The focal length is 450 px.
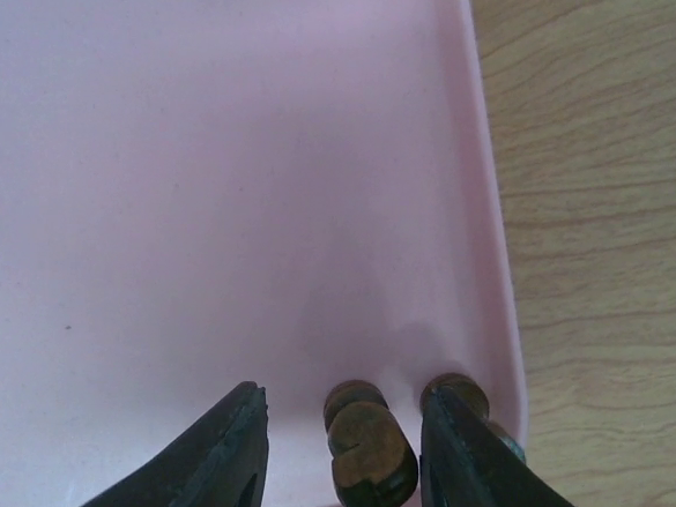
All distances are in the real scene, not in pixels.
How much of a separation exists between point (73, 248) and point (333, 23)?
0.09m

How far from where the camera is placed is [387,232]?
117 mm

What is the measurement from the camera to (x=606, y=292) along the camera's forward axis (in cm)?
12.6

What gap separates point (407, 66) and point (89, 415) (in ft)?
0.39

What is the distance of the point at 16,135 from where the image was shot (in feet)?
0.36

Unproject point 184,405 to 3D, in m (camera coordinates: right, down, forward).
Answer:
(-0.039, 0.039, 0.116)

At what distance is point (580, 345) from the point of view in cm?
12.6

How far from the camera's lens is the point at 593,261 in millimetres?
125

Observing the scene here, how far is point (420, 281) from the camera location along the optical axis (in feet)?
0.39

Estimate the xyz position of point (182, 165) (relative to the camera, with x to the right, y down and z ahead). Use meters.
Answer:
(-0.039, -0.022, 0.112)

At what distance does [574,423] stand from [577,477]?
1.6cm

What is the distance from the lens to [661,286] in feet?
0.42

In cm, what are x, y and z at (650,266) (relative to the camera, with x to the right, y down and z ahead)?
(8.9, 0.4, 12.6)

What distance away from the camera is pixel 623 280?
0.13 metres

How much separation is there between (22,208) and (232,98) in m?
0.06

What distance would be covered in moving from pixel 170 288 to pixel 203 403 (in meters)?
0.03

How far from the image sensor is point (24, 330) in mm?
111
